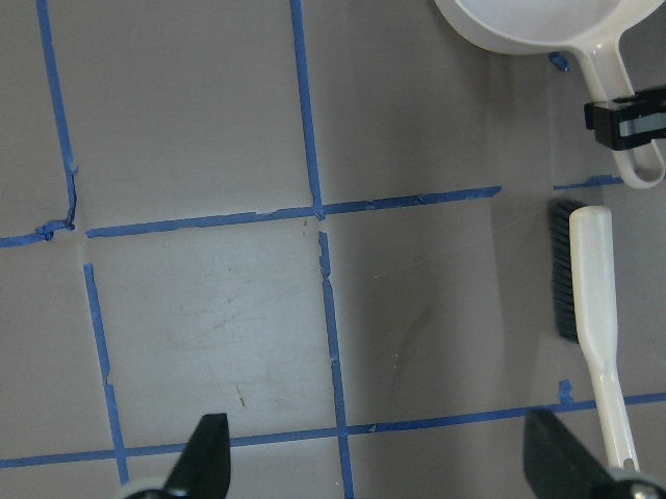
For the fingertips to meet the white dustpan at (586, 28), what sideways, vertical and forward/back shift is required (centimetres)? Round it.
right by 22 cm; up by 23 cm; forward by 32 cm
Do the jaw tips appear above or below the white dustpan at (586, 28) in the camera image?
below
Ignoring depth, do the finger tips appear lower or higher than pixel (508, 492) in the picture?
higher
